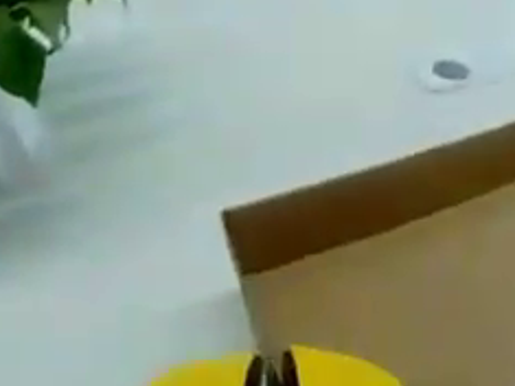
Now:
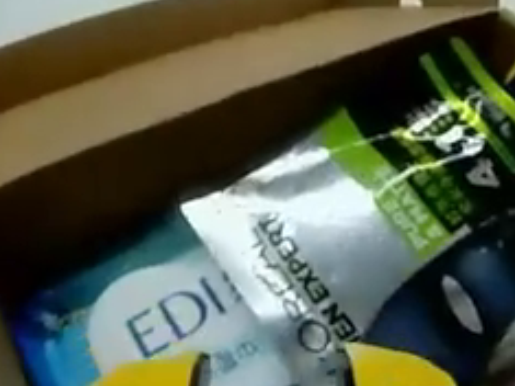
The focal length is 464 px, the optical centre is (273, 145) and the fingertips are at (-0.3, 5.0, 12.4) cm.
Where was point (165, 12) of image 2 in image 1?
[445, 163]
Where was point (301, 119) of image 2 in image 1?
out of view
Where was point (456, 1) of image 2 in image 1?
out of view
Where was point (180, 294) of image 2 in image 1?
out of view
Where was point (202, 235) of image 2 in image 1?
out of view
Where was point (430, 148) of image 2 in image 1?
out of view
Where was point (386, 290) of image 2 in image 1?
out of view
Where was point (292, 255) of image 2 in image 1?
out of view
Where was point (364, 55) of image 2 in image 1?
out of view
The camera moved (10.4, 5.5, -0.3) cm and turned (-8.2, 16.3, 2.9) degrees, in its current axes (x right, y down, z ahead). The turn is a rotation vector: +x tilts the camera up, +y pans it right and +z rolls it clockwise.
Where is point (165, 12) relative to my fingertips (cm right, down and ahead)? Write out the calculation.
Same point in image 1: (445, 163)
Lens distortion: too large to triangulate
Estimated depth ≈ 29.4 cm
Right of the camera ≈ -7.2 cm
Down from the camera ≈ -8.8 cm
From the fingertips = (right, down, depth) - fingertips = (-7.2, -8.8, 29.4) - (-0.3, 5.0, 12.4) = (-6.9, -13.8, 17.0) cm
Would the fingertips close on that exact spot? no
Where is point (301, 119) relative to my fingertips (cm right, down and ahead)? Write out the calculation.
Same point in image 1: out of view, so can't triangulate
Estimated depth ≈ 19.7 cm
Right of the camera = (x - centre x) × depth / focal length = (301 - 273) × 19.7 / 464 = 1.2 cm
Down from the camera = (y - centre y) × depth / focal length = (119 - 145) × 19.7 / 464 = -1.1 cm
From the fingertips = (right, down, depth) - fingertips = (1.2, -1.1, 19.7) - (-0.3, 5.0, 12.4) = (1.5, -6.1, 7.3) cm
Would the fingertips close on that exact spot? no
